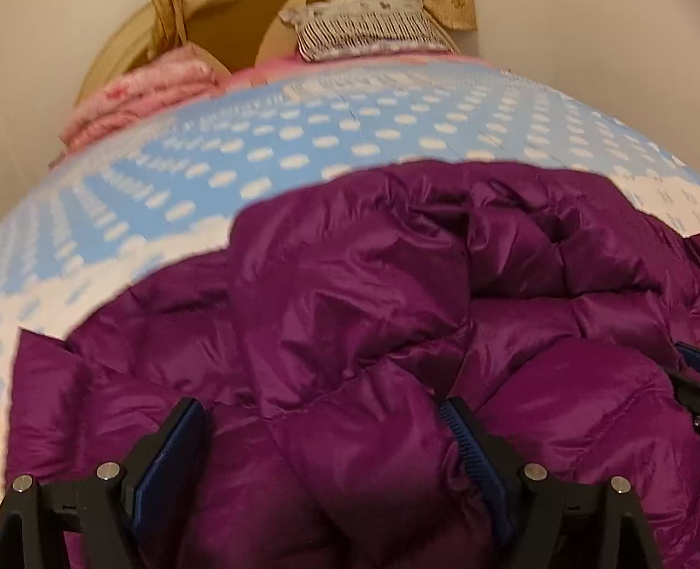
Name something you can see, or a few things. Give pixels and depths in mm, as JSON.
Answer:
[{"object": "purple puffer jacket", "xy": [371, 315], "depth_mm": 118}, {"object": "bed", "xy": [262, 151], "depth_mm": 358}]

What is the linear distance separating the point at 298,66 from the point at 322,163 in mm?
906

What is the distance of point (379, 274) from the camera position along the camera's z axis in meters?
0.128

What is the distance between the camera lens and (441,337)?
4.90 inches

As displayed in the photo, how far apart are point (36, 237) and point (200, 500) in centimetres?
51.5

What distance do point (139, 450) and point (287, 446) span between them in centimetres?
4.7

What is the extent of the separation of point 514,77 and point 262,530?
3.113ft

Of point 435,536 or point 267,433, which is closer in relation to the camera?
point 435,536

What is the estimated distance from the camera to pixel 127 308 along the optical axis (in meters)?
0.163

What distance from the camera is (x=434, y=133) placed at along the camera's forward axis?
353 mm

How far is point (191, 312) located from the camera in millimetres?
160

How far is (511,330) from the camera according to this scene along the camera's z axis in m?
0.138

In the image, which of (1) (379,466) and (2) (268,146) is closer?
(1) (379,466)

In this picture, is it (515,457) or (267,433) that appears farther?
(267,433)

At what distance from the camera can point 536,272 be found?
15.4 cm

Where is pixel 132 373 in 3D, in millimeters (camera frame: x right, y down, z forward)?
(-102, 41, 131)

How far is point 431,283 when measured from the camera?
0.132 meters

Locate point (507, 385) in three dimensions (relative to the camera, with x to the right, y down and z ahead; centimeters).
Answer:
(6.5, 4.0, 12.2)
